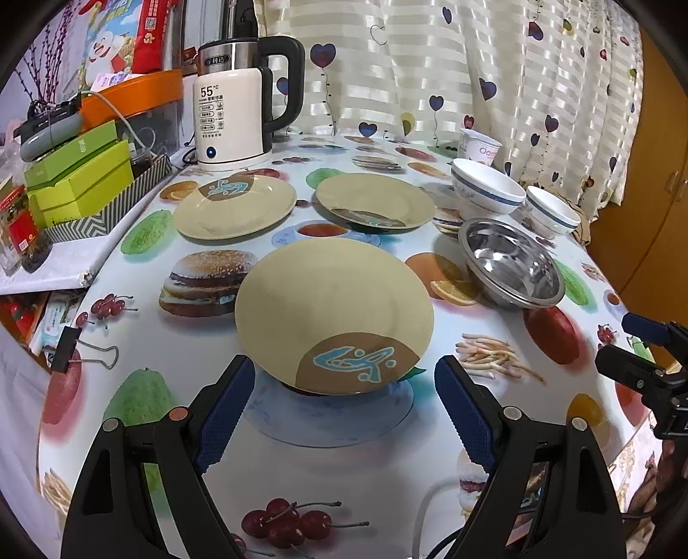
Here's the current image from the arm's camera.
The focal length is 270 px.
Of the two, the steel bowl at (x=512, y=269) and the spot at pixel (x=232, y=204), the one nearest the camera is the steel bowl at (x=512, y=269).
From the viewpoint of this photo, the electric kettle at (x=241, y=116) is 338 mm away.
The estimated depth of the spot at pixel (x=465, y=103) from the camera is 537 mm.
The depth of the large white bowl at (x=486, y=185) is 262 mm.
